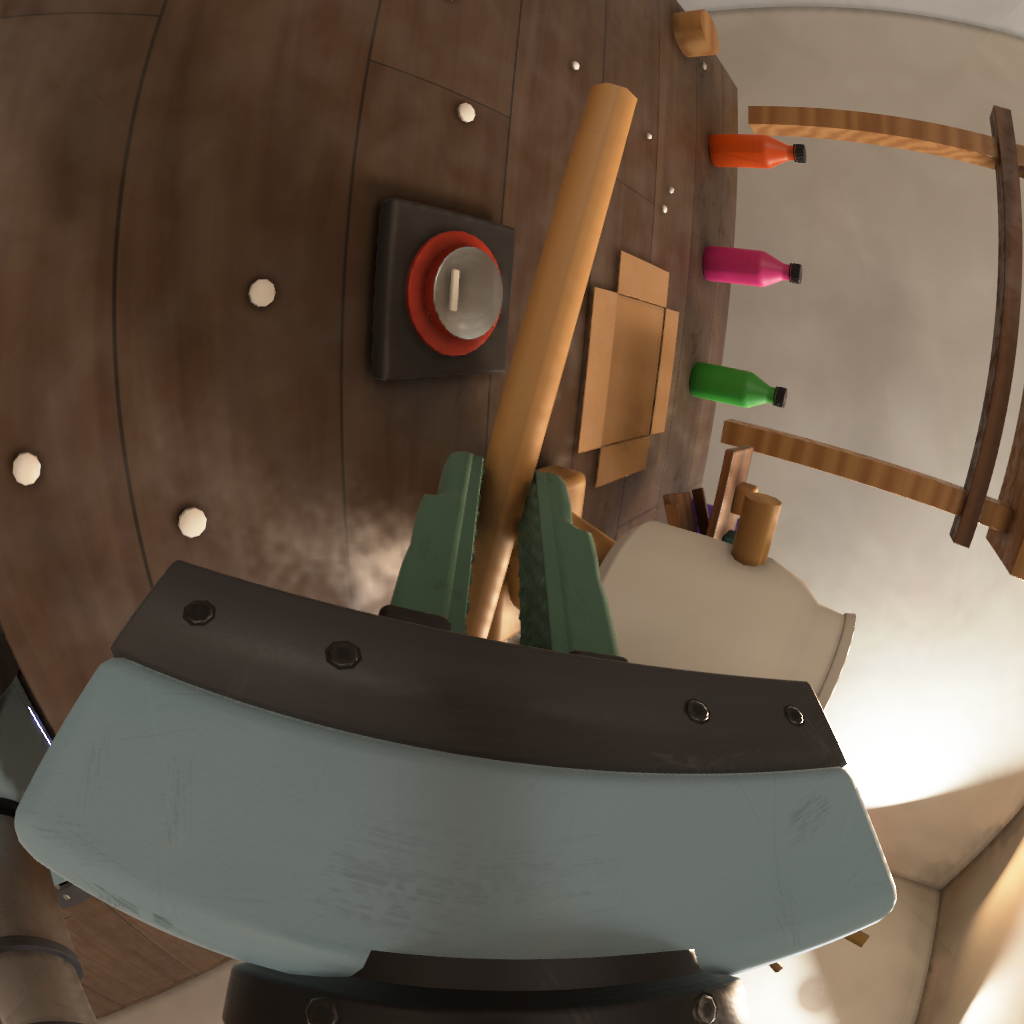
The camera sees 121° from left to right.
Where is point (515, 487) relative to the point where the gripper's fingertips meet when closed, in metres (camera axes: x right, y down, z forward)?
(0.004, 0.000, -0.013)

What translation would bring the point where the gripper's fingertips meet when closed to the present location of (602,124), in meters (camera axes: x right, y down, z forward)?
(0.030, -0.107, -0.043)

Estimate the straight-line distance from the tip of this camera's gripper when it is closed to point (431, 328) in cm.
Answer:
19.6

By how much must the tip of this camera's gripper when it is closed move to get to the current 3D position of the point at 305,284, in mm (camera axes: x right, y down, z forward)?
(-118, -127, 93)

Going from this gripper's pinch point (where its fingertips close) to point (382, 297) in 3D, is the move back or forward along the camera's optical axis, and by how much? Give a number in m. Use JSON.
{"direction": "forward", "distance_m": 0.122}

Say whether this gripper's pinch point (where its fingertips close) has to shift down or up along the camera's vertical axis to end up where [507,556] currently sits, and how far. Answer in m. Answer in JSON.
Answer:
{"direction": "down", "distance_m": 0.021}

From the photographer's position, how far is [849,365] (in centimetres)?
144.5

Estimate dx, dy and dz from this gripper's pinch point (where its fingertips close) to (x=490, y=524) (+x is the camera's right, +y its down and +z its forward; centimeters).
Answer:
(-0.3, 1.1, -1.0)

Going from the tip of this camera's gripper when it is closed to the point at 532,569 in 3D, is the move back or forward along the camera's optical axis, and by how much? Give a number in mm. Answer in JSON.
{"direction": "back", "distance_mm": 37}

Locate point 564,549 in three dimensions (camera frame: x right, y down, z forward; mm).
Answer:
(12, 9, 114)

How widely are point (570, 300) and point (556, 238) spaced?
0.019 metres

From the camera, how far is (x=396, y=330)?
28.7 centimetres

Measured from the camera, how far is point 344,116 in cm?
21.6

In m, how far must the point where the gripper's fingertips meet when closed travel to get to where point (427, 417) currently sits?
0.218

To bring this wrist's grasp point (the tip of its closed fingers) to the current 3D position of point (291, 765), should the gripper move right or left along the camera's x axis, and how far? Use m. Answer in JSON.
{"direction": "left", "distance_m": 0.019}

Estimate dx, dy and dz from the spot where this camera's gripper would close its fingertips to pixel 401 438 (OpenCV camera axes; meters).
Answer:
(-0.076, -0.046, 0.187)

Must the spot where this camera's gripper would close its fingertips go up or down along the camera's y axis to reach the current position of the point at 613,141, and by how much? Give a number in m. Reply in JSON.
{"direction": "up", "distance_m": 0.102}

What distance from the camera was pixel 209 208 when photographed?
7.27 inches

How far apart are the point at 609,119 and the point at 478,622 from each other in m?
0.162
